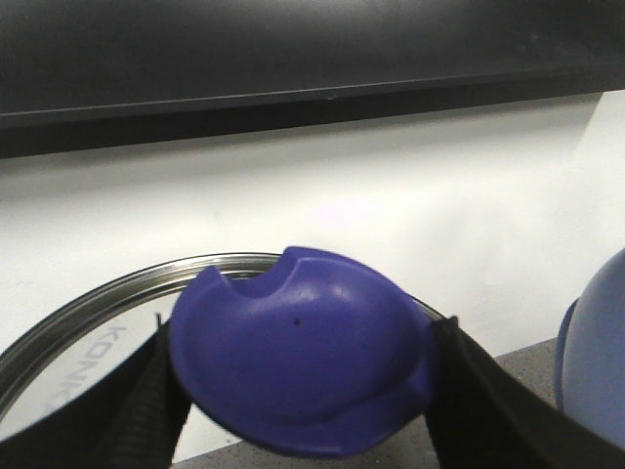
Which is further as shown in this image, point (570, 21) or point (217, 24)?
point (570, 21)

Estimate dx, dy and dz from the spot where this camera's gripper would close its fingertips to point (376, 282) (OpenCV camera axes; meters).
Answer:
(0.017, -0.015, 0.010)

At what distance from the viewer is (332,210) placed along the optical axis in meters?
0.389

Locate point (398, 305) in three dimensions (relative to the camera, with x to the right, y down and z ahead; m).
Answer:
(0.021, 0.023, 0.120)

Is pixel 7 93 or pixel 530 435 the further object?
pixel 7 93

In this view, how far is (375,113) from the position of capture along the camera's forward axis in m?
0.300

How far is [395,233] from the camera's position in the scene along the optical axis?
1.386ft

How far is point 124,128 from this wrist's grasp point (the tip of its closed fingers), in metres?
0.176

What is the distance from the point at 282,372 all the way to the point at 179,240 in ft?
0.843

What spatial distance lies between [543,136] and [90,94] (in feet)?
1.262

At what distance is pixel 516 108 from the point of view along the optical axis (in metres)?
0.424

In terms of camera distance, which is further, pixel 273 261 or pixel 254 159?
pixel 254 159

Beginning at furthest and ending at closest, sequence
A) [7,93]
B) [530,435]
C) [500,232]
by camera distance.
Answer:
[500,232], [7,93], [530,435]

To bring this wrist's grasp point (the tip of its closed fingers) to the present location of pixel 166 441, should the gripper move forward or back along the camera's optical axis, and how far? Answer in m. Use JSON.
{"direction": "back", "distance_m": 0.025}

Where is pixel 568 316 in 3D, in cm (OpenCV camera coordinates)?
(10.3, 4.1, 19.6)

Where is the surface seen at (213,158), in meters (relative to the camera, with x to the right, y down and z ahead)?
(-0.070, -0.039, 0.336)

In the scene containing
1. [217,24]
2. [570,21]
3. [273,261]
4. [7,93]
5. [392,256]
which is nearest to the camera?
[273,261]

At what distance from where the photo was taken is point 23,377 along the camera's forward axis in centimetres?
14.2

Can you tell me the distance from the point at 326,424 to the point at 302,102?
0.207 meters

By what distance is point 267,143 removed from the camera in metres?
0.348

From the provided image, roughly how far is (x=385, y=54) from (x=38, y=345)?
24.0 centimetres

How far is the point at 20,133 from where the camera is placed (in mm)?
225

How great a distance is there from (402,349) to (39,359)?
0.110 m

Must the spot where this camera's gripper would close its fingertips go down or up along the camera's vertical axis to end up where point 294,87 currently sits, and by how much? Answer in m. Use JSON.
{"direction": "up", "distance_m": 0.105}

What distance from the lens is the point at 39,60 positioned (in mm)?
233

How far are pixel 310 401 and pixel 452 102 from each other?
0.261 metres

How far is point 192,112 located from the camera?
0.252 m
